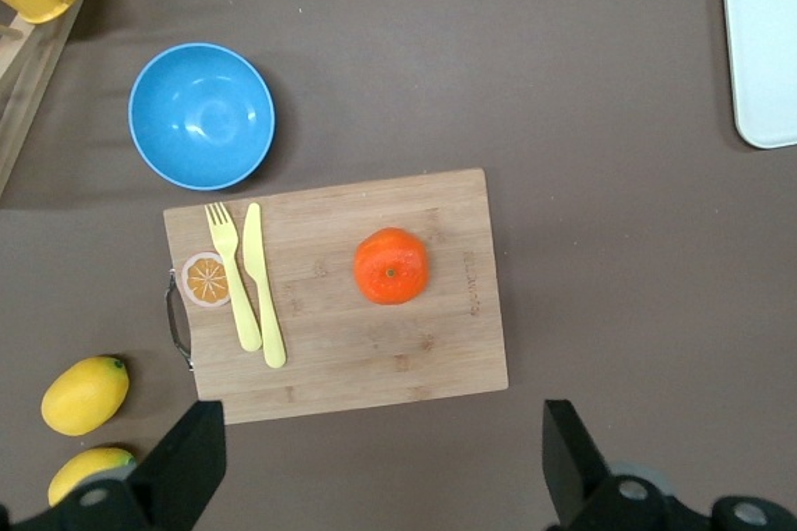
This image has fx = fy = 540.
Prompt: Do the jaws appear to the left of the wooden cutting board @ (361, 354)?
Response: No

Prompt: Along the image's horizontal axis, which side of the blue bowl @ (199, 112) do the jaws fall on?
Response: right

Prompt: From the camera's view, to reach the orange @ (392, 272), which way must the blue bowl @ (199, 112) travel horizontally?
Response: right

Prompt: To get to the wooden cutting board @ (361, 354), what vertical direction in the photo does the orange @ (392, 272) need to move in?
Response: down

Prompt: Tell me whether the blue bowl @ (199, 112) needs to go down or up in the image to reach the wooden cutting board @ (361, 354).
Response: down

